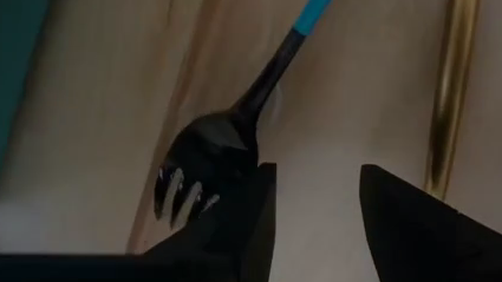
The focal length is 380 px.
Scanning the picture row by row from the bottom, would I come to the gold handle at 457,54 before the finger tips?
no
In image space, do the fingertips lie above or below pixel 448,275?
above
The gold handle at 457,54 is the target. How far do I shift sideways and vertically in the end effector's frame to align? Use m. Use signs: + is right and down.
[+0.04, -0.04]
